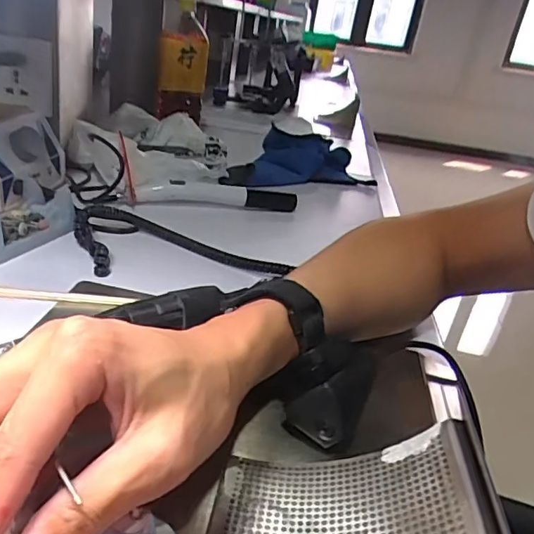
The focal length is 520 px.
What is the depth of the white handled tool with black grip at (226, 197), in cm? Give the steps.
Edge pixels: (135, 190), (297, 201)
True size ≈ 18.7 cm
Size in the image = √((297 - 135)² + (201 - 190)²) = 162 px
Distance from the camera = focal length · true size / size in the image = 520 · 18.7 / 162 = 60.0 cm
